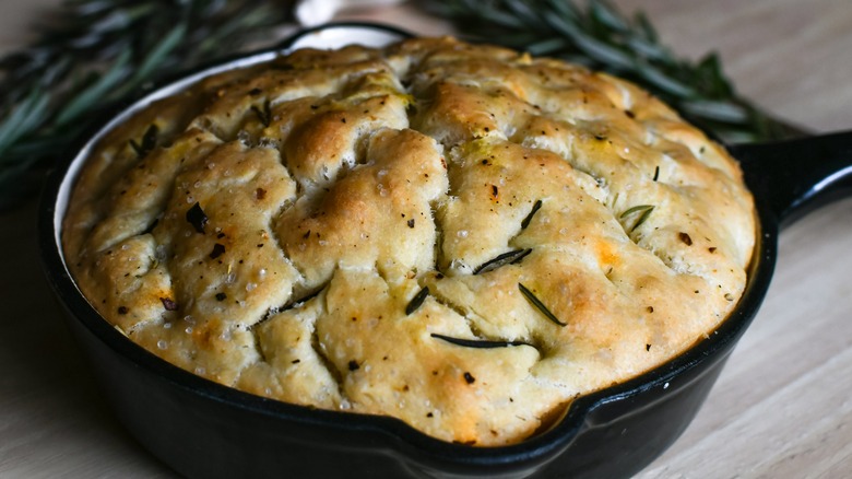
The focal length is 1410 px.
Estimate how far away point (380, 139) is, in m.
0.49
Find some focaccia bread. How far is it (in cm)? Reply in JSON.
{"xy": [412, 235], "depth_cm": 46.3}
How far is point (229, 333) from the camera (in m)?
0.45
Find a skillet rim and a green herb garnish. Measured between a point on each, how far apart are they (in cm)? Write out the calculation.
Skillet rim: pixel (371, 422), depth ≈ 41.5 cm
Green herb garnish: pixel (477, 342), depth ≈ 44.0 cm
Difference in the image plane ≈ 3.9 cm
Depth difference = 44.0 − 41.5 = 2.5 cm
Straight-line distance = √(difference in the image plane² + depth difference²) = √(3.9² + 2.5²) = 4.6 cm
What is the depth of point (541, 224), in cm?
46.8
